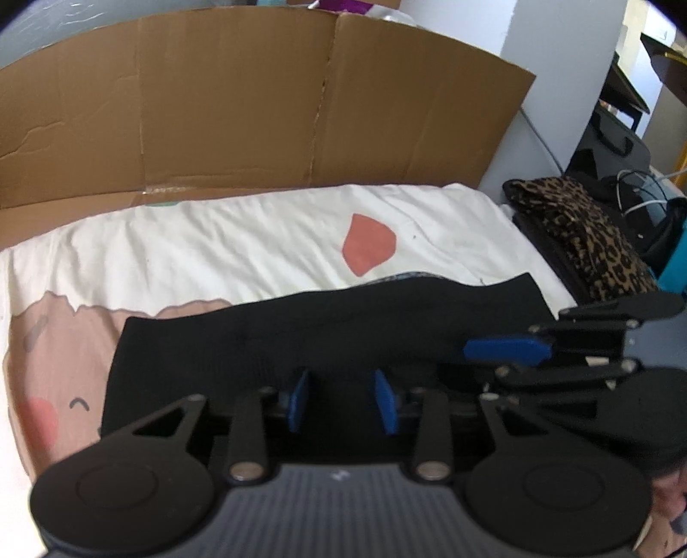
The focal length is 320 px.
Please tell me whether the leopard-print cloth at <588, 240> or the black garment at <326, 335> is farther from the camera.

the leopard-print cloth

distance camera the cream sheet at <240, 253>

24.7 centimetres

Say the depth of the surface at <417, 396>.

10.0 centimetres

